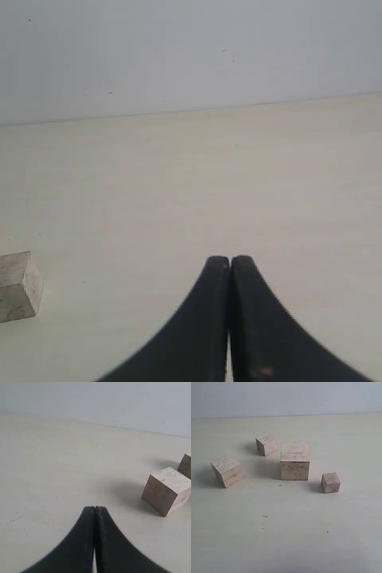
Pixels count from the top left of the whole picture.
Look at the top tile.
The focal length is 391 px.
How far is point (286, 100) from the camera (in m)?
0.69
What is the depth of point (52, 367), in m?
0.29
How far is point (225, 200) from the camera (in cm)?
45.5
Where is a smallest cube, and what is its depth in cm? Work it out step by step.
Position in the image: (5, 287)
Edges: (0, 255), (11, 320)
Span in the image = √((11 - 0)² + (320 - 255)²) = 66 px
Physical span ≈ 5.4 cm
Depth = focal length × physical span / span in the image = 391 × 5.4 / 66 = 32.0 cm
